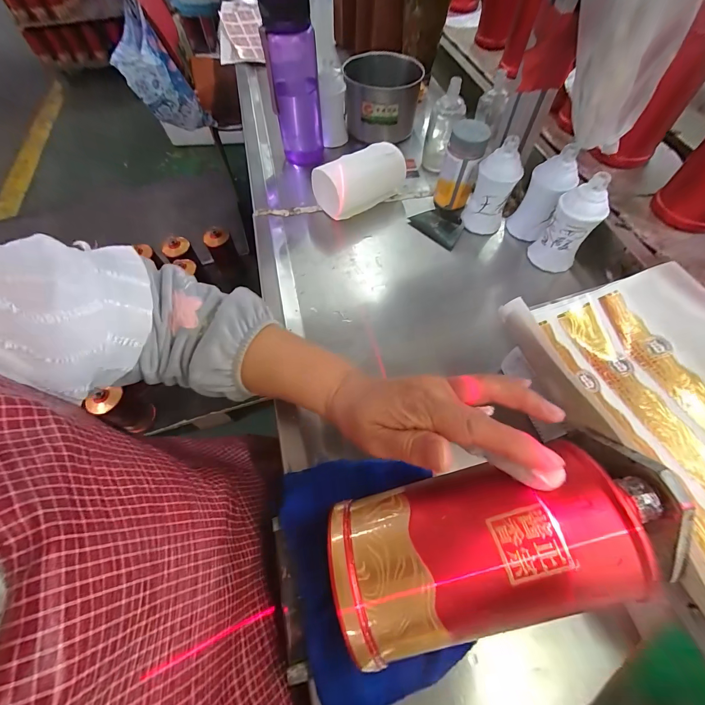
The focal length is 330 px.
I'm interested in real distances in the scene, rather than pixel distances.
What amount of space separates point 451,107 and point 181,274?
469mm

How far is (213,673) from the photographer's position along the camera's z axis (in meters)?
0.20

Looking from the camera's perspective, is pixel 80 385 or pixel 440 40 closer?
pixel 80 385

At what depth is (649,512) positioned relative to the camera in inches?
7.80

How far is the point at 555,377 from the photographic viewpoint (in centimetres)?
26.3

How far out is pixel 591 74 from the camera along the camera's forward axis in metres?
0.33

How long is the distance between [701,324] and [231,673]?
522 millimetres

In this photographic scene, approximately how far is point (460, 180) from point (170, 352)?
17.70 inches

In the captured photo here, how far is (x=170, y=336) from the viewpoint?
0.887ft

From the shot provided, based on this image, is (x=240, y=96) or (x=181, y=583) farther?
(x=240, y=96)

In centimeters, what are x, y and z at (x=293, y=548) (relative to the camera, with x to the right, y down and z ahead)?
(-4.5, 15.0, 24.9)

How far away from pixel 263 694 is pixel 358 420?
200 millimetres

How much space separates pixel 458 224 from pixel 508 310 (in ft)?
0.88

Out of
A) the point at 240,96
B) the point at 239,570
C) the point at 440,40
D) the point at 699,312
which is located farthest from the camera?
the point at 240,96

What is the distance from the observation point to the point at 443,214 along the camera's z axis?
0.50 m

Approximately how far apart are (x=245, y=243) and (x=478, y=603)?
4.149 feet

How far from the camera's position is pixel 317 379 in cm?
26.3

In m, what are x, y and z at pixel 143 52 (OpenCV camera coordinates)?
(-0.570, -0.819, 0.888)

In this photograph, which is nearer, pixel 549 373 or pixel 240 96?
pixel 549 373

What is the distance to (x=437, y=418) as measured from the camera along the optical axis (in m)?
0.20

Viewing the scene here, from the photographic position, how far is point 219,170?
4.910 ft

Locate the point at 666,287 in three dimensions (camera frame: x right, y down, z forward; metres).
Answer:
(0.346, -0.072, 0.359)

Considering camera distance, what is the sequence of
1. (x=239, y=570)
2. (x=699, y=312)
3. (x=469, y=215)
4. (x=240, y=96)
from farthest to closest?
1. (x=240, y=96)
2. (x=469, y=215)
3. (x=699, y=312)
4. (x=239, y=570)
